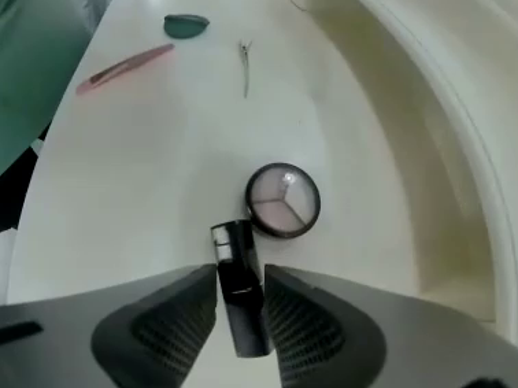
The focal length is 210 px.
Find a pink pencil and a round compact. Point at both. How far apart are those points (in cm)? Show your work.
Pink pencil: pixel (125, 67), depth ~ 18.6 cm
Round compact: pixel (282, 199), depth ~ 13.1 cm
Gap in the image plane ~ 19.2 cm
Depth gap = 18.6 - 13.1 = 5.5 cm
Straight-line distance = sqrt(gap in the image plane**2 + depth gap**2) = sqrt(19.2**2 + 5.5**2) = 20.0 cm
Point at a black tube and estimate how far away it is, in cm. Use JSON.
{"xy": [239, 292], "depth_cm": 10.3}
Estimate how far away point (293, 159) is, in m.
0.156
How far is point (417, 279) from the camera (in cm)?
11.9
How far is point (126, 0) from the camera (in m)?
0.259
